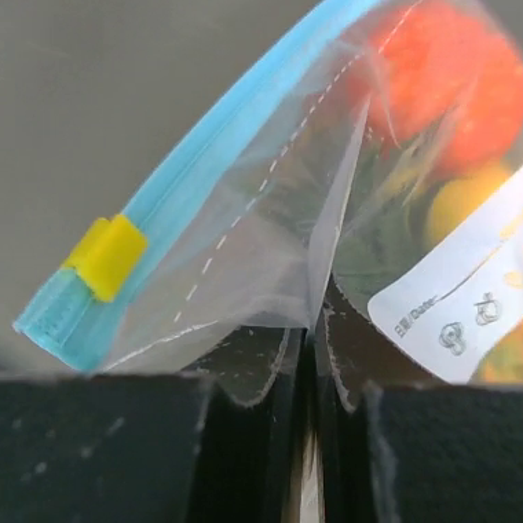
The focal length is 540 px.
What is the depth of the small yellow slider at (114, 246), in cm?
10.8
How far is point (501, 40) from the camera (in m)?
0.33
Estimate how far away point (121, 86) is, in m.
0.30
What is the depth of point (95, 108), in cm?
30.2
